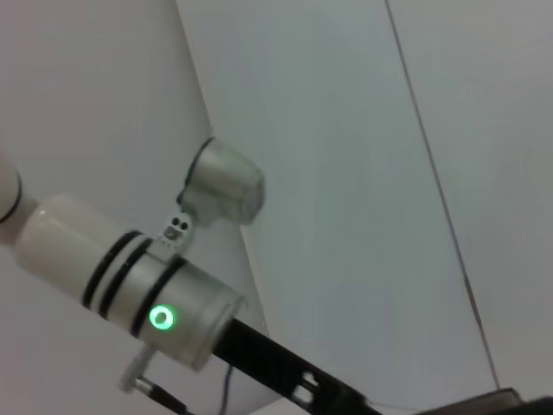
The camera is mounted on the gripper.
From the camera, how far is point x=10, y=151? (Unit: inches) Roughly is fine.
Roughly 36 in from the viewpoint.

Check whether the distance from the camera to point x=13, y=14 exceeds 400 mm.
Yep.

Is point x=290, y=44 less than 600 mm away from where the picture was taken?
Nope.

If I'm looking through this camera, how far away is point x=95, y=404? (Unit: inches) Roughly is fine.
The camera is 37 in from point x=95, y=404.

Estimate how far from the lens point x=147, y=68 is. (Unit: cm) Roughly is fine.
It's roughly 103 cm from the lens.

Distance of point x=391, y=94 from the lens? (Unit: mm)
That's 744 mm.

